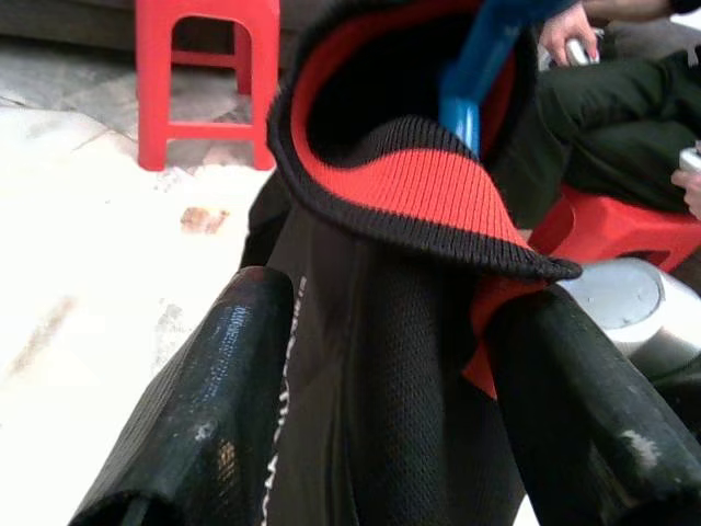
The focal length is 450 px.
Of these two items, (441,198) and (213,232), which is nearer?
(441,198)

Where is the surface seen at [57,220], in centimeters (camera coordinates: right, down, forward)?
(-62.5, -8.1, 92.1)

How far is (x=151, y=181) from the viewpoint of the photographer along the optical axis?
105.2 cm

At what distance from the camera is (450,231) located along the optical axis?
0.07 m

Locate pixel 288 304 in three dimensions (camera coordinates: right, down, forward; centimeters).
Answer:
(-1.3, 0.9, 8.9)

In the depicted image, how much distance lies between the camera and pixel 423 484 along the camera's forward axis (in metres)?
0.07

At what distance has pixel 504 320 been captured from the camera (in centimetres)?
8.3

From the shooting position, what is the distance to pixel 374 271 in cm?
7.9

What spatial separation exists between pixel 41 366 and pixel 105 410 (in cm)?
13.8

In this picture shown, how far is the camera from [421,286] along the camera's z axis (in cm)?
7.7

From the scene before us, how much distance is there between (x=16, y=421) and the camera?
0.70 meters

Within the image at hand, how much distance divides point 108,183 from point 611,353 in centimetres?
113.7

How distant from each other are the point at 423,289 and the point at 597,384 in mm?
29

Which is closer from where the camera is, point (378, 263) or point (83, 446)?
point (378, 263)

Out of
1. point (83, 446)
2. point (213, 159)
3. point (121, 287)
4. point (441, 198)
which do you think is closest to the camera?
point (441, 198)

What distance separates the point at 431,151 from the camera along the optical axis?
82mm

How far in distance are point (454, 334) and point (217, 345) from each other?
43 mm

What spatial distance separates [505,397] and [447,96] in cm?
6.0

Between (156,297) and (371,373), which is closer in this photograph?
(371,373)

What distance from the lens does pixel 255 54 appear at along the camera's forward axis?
3.184 feet

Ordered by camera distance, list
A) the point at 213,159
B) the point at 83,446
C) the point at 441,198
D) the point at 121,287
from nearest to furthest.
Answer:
the point at 441,198, the point at 83,446, the point at 121,287, the point at 213,159

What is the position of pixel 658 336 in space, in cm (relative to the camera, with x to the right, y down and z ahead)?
(18.7, 4.8, 27.4)

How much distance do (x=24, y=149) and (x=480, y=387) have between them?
122.6 cm
